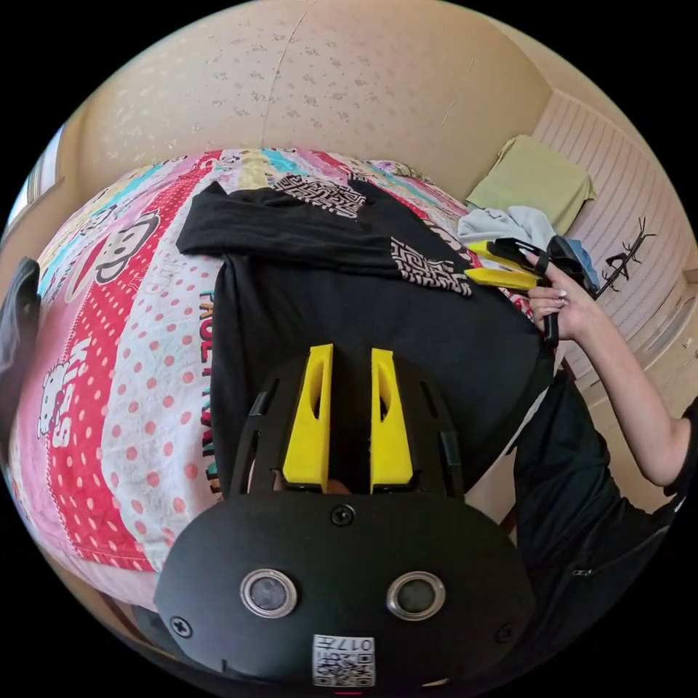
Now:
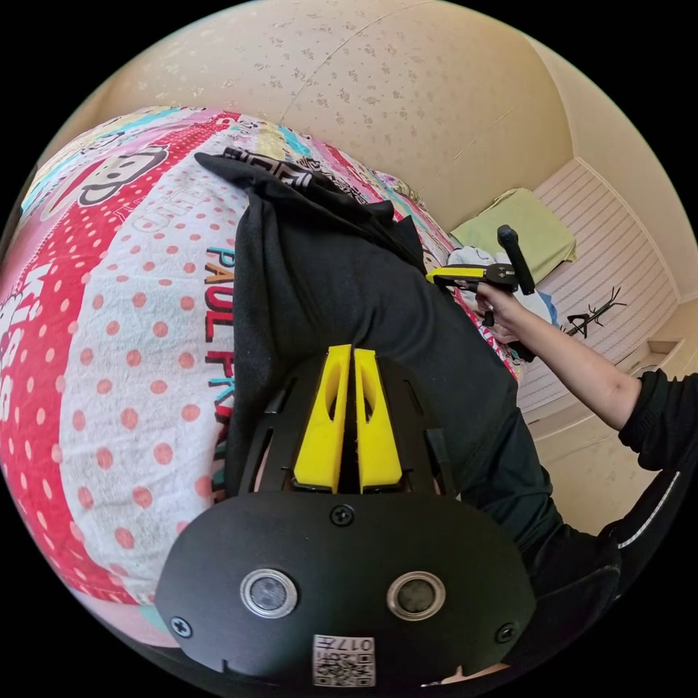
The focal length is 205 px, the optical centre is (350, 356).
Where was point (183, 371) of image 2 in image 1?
[185, 386]
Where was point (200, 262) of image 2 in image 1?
[195, 305]
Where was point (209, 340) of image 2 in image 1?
[204, 361]
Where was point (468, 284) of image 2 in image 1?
moved
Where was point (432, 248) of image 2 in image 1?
[443, 221]
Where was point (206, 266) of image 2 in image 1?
[200, 306]
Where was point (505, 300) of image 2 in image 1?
moved
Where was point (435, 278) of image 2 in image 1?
moved
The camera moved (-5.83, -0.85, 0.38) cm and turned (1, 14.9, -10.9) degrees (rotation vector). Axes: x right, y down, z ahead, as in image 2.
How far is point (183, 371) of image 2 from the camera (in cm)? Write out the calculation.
Match in image 1: (185, 386)
Lens distortion: too large to triangulate
Depth by eye ~ 7.2 cm
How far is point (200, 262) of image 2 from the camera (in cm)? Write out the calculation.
Match in image 1: (195, 305)
Lens distortion: too large to triangulate
Depth by eye ~ 10.0 cm
